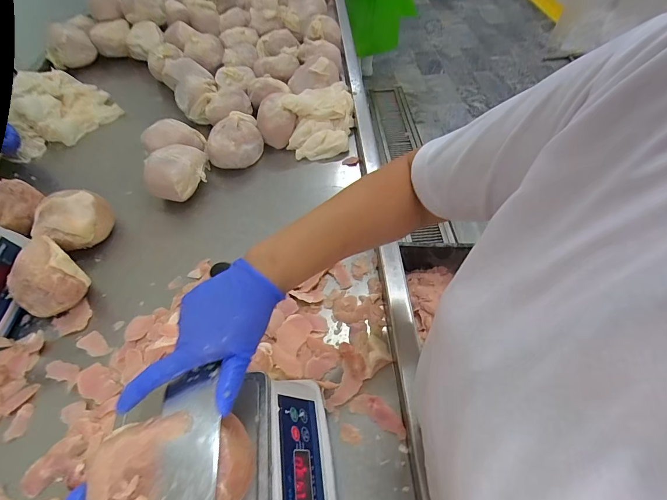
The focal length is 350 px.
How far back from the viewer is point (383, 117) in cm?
239.0

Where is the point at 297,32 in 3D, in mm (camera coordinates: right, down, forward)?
(-133, -795, 1272)

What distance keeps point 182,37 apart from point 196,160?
68.7 cm

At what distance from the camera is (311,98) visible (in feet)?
2.964

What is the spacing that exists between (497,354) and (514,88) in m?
2.730

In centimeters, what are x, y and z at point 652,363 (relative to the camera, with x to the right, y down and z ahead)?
(13.8, 4.9, 15.0)

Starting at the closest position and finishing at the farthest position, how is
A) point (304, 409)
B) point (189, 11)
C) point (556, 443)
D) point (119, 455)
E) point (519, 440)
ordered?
point (556, 443), point (519, 440), point (119, 455), point (304, 409), point (189, 11)

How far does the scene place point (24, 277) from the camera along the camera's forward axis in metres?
0.589

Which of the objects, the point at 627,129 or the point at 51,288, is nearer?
the point at 627,129

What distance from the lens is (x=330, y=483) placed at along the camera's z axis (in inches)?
17.42

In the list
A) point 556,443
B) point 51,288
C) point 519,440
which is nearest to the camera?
point 556,443

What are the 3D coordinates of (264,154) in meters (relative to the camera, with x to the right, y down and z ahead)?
(-0.179, -0.248, 0.900)

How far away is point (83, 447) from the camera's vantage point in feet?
1.676

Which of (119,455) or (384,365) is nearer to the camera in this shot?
(119,455)

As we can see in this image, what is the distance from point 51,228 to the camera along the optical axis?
2.283 ft

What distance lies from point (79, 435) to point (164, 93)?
1.056 m

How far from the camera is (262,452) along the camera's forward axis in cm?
37.0

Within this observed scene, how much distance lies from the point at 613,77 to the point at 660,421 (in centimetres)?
17.9

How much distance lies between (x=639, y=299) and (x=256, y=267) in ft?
0.924

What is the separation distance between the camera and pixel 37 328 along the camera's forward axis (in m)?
0.629

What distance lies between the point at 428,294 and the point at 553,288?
0.901m

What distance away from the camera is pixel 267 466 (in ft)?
1.198

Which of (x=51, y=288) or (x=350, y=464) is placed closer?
(x=350, y=464)
